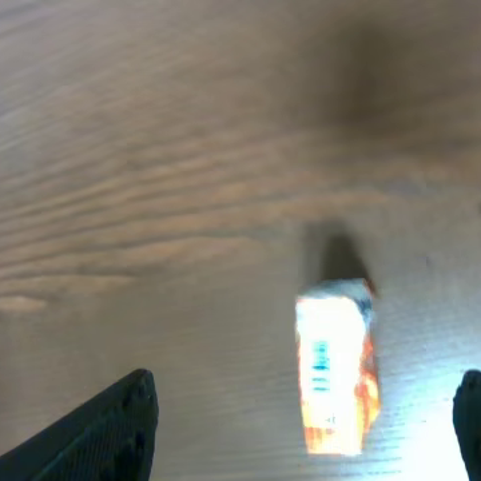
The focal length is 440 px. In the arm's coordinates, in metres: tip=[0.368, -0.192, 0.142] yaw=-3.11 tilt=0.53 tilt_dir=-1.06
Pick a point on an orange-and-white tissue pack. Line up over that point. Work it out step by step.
Orange-and-white tissue pack: pixel (338, 374)
Spot straight below the gripper: (357, 319)
Error right in the image: about -0.008 m
Error up in the image: about -0.025 m
Image right, in the arm's axes = (cos(yaw), sin(yaw)) = (cos(-3.11), sin(-3.11)) = (-1.000, -0.032)
Image up, in the arm's axes = (-sin(yaw), cos(yaw)) = (0.032, -1.000)
Move = error right * image right + error up * image up = -0.008 * (-1.000, -0.032) + (-0.025) * (0.032, -1.000) = (0.007, 0.025) m
Goal = tip + move = (0.368, -0.192) + (0.007, 0.025) = (0.375, -0.167) m
Distance to move = sqrt(0.007^2 + 0.025^2) = 0.026 m
Lined up before moving (within 0.02 m)? 0.026 >= 0.02, so no
